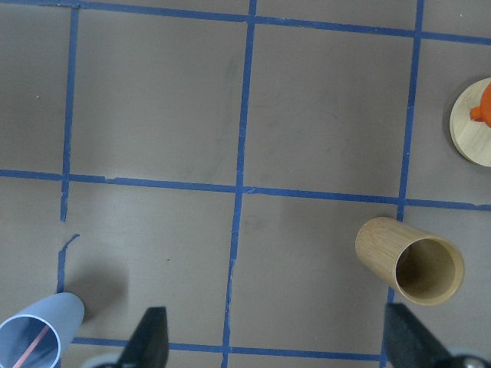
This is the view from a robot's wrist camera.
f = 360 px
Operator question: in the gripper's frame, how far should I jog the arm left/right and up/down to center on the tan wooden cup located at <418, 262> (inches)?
right 8.6, down 3.3
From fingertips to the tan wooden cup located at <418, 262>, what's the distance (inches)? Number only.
15.5
